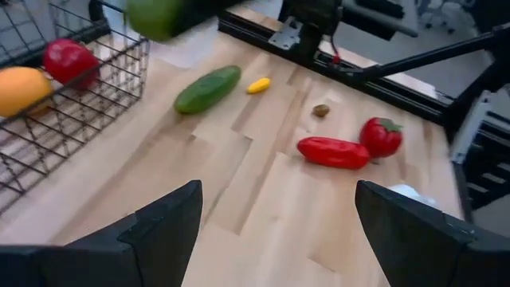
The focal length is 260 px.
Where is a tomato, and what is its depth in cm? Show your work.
Location: (381, 134)
Opposite edges: (362, 127), (398, 148)
Size in the image = √((398 - 362)² + (148 - 127)²) = 42 px
Real size ≈ 6.6 cm
Distance = focal length · real size / size in the image = 260 · 6.6 / 42 = 40.9 cm
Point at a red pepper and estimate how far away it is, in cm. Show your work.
Location: (333, 152)
Opposite edges: (297, 147), (369, 158)
Size in the image = √((369 - 297)² + (158 - 147)²) = 73 px
Real size ≈ 11.9 cm
Distance = focal length · real size / size in the image = 260 · 11.9 / 73 = 42.4 cm
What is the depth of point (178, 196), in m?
0.088
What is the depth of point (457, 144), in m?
0.519
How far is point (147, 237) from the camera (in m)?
0.064
